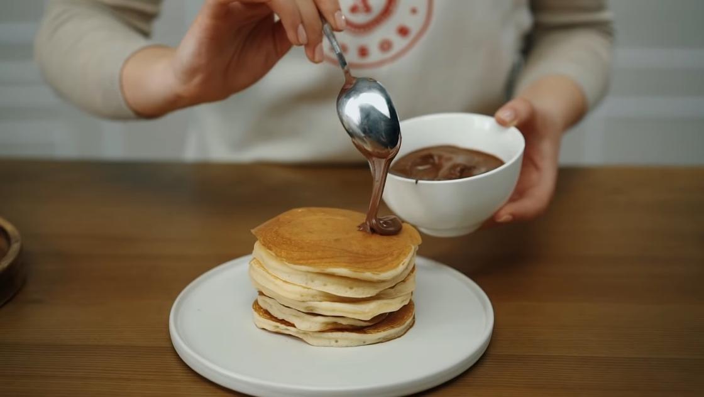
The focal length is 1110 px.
Prompt: Does the width of the white ceramic bowl located at <456, 193> exceed 20 cm?
Response: no

Prompt: What is the real-world size of the pancake located at <336, 244> at its longest?
Response: The real-world length of the pancake located at <336, 244> comes to approximately 11.3 cm.

Prompt: Does the stack of pancakes located at <332, 278> measure wider than 20 cm across?
Response: no

Prompt: Need depth of the white ceramic bowl located at <456, 193> from the camera.
Response: The z-distance from the camera to the white ceramic bowl located at <456, 193> is 83.2 cm.

Prompt: How far away does the stack of pancakes located at <332, 278> sit from the point where this was shot?
Response: The range from the camera to the stack of pancakes located at <332, 278> is 77.3 cm.

